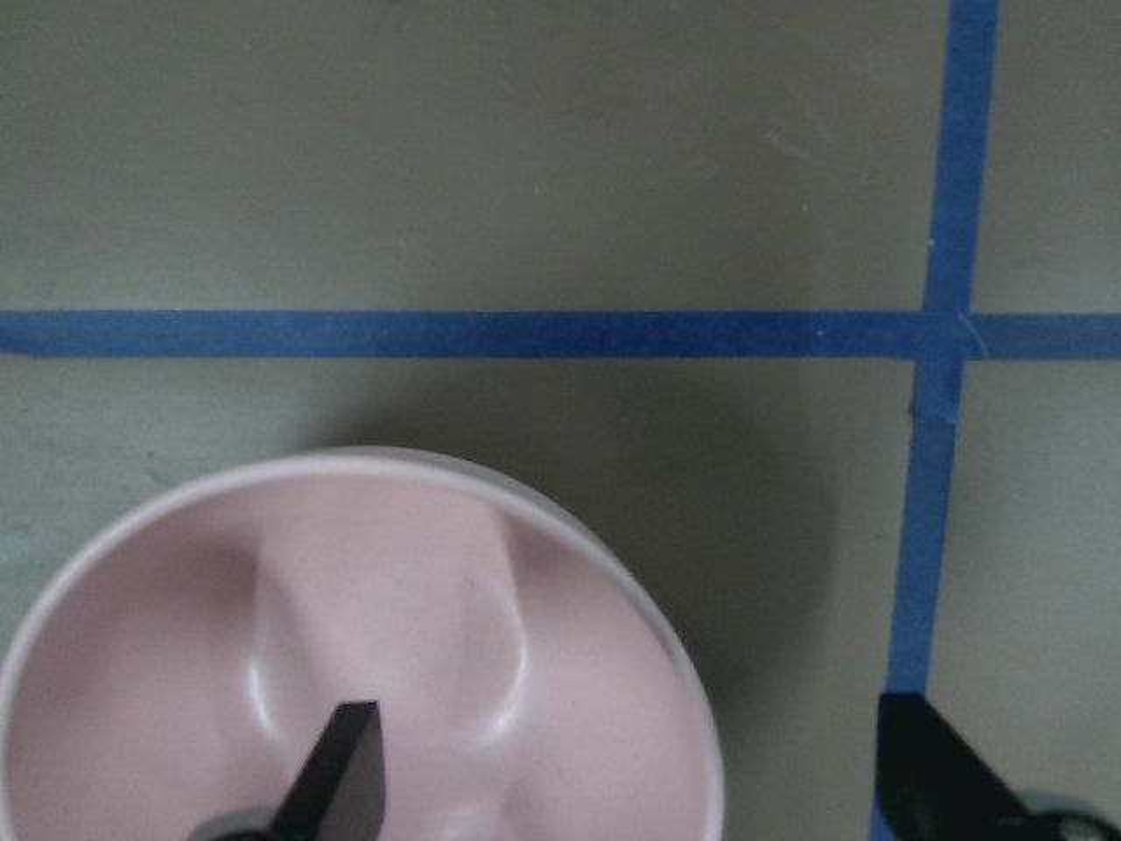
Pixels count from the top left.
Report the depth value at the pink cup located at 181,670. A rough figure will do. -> 17 cm
